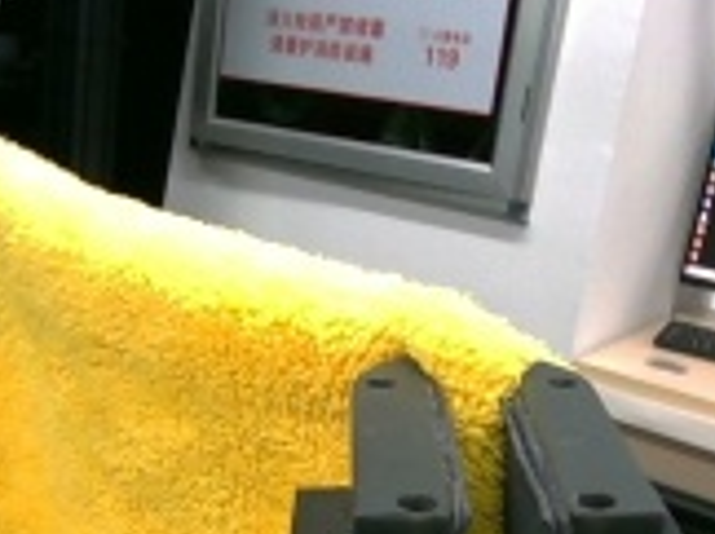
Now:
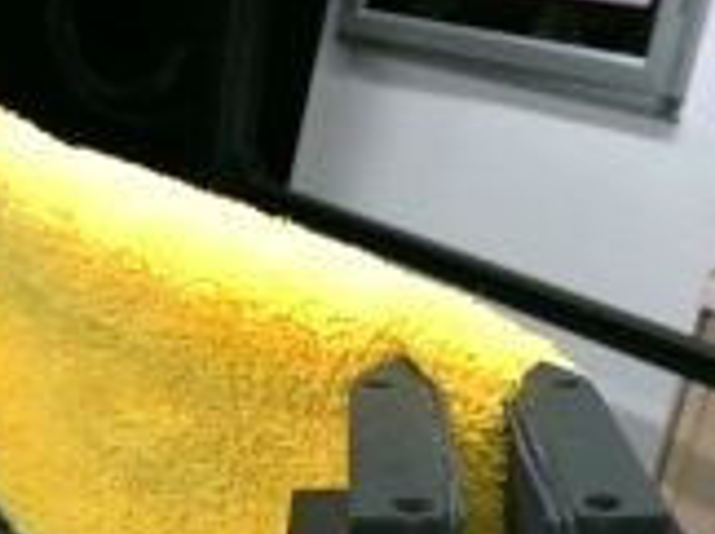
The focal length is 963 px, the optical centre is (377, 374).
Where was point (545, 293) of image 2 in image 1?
hidden
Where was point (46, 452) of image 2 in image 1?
moved
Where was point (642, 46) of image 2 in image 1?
[486, 153]
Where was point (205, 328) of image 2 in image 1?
moved
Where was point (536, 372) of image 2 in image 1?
on the gripper
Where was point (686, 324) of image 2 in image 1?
hidden
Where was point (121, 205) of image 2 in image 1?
moved
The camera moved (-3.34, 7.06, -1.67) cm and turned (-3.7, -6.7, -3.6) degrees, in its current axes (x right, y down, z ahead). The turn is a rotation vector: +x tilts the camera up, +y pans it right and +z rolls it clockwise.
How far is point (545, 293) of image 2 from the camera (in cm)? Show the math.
In image 1: hidden, so can't triangulate
Depth ≈ 113.9 cm
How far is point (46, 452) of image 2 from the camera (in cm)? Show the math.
In image 1: it moved, so can't triangulate
Depth ≈ 17.0 cm
